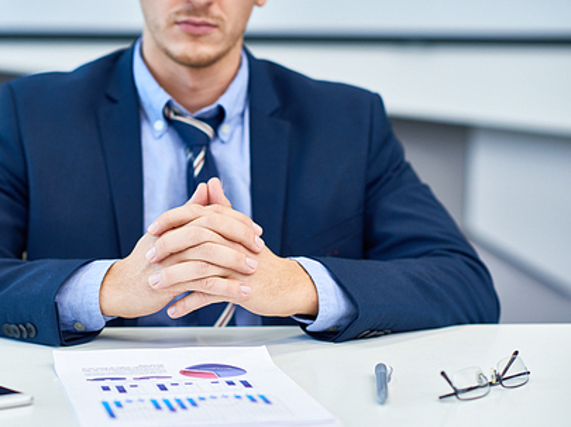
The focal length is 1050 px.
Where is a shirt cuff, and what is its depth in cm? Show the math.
Position in the image: (327, 299)
Endpoints: (312, 260), (337, 329)
Apparent span = √((337 − 312)² + (329 − 260)²) = 73 px
Real span ≈ 8.4 cm
Depth = focal length × real span ÷ apparent span = 1050 × 8.4 ÷ 73 = 120.8 cm
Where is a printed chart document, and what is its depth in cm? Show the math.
Position in the image: (183, 389)
Endpoints: (62, 384), (336, 420)
Apparent span = √((336 − 62)² + (420 − 384)²) = 276 px
Real span ≈ 24.9 cm
Depth = focal length × real span ÷ apparent span = 1050 × 24.9 ÷ 276 = 94.7 cm
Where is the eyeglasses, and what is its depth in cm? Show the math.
Position in the image: (481, 384)
Endpoints: (439, 398), (526, 368)
Apparent span = √((526 − 439)² + (398 − 368)²) = 92 px
Real span ≈ 8.5 cm
Depth = focal length × real span ÷ apparent span = 1050 × 8.5 ÷ 92 = 97.0 cm
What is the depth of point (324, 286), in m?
1.215
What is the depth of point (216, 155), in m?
1.556
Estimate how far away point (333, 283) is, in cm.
122.2
